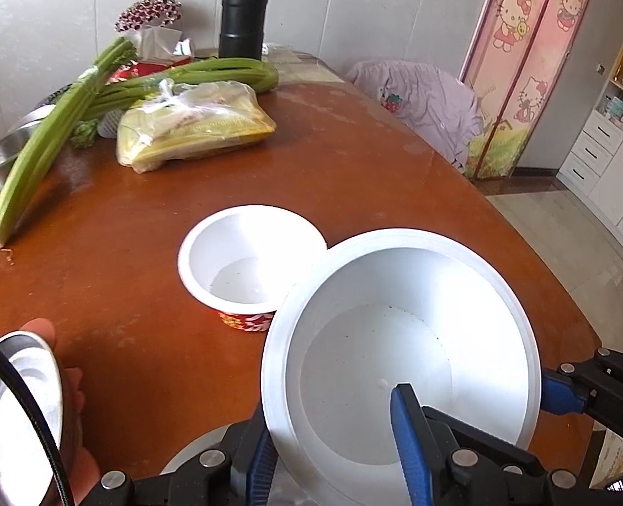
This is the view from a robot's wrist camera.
Guess how far the spot at pixel [159, 482] is from the lens. (Unit: cm) Answer in a sentence. Its depth is about 6.6 centimetres.
For the spot at pixel [575, 471] and the spot at pixel [511, 118], whose distance to the camera is larger? Answer in a sentence. The spot at pixel [511, 118] is further away.
What is the true 3D distance from the spot at pixel [159, 482] to the spot at pixel [185, 292]? (Unit: cm) Tell me briefly. Straight line: 22.2 centimetres.
Work out how far the spot at pixel [217, 288] is from the spot at pixel [511, 118]. (Unit: cm) Tell me briefly. 215.1 centimetres or so.
Tell me the distance between the camera and the spot at pixel [75, 296]. (Unit: cm) Answer in a sentence. The depth is 26.1 centimetres.
